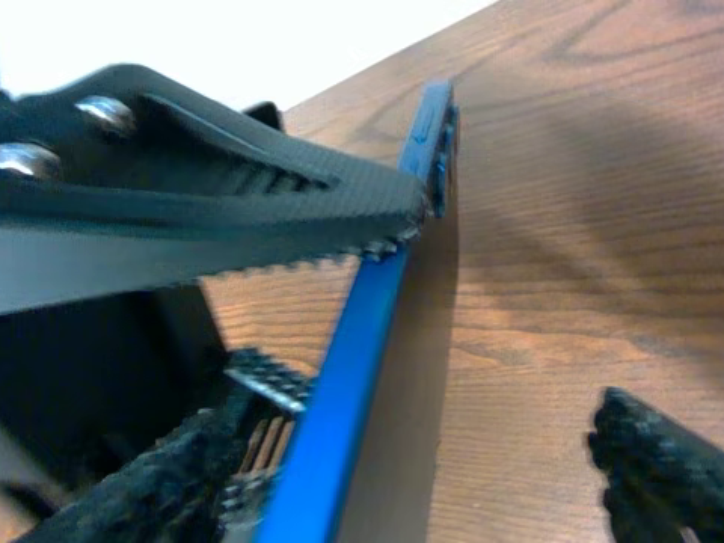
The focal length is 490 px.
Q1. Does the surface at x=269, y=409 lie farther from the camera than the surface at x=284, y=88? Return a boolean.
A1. false

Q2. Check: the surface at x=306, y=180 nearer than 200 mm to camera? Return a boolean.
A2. true

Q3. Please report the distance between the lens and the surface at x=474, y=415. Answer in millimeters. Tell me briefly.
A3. 304 mm.

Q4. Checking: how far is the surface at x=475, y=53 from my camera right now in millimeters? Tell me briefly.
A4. The depth is 438 mm.

